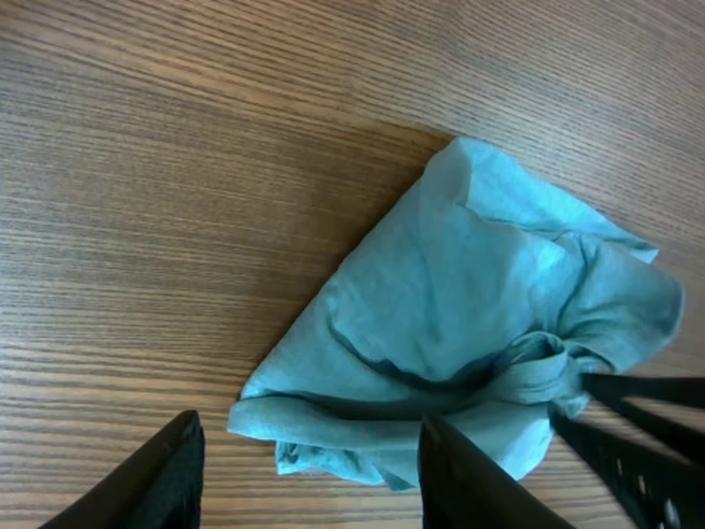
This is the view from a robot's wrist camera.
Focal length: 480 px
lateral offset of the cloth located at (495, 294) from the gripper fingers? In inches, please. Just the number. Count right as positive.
3.3
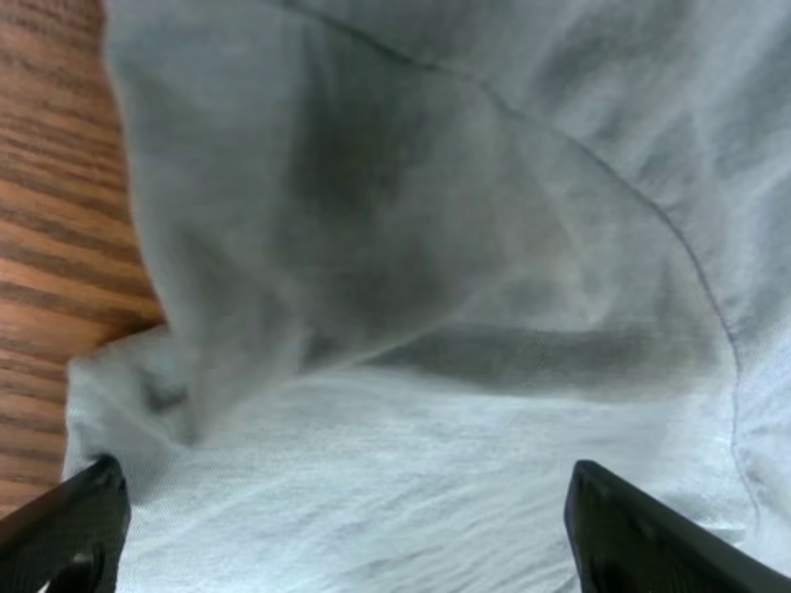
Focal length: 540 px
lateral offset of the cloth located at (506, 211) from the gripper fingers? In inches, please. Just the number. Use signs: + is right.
1.0
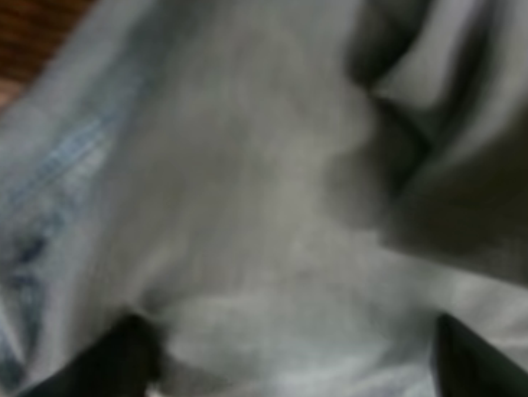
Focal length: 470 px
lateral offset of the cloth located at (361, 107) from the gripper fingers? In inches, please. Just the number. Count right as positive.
0.5
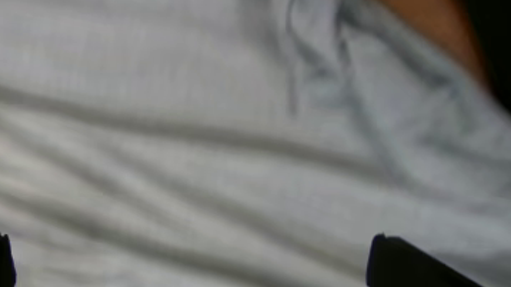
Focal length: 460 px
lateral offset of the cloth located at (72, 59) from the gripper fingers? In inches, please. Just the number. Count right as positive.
-2.9
